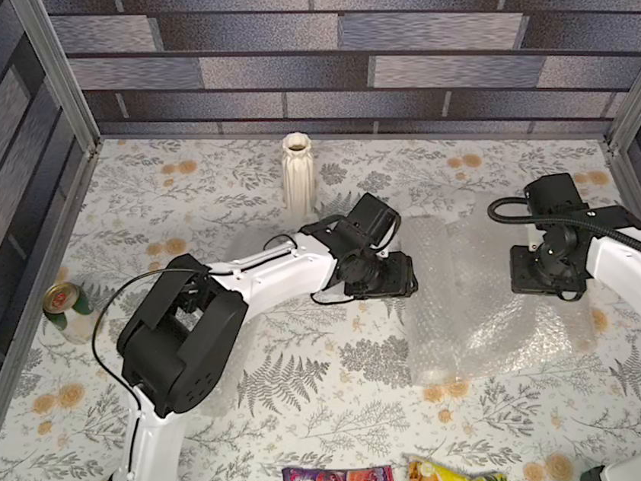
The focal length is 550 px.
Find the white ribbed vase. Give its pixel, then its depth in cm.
(298, 148), 98.0 cm
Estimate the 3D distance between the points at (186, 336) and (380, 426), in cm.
43.5
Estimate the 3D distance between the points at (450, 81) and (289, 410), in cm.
72.5
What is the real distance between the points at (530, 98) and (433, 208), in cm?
34.4
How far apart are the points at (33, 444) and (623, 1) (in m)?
1.254
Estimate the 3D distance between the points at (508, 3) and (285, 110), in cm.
50.3
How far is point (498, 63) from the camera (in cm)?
113.9
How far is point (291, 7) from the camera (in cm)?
103.2
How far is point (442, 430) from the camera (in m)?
0.846
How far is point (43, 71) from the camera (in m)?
1.091
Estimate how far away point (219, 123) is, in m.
1.252
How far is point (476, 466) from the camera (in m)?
0.813
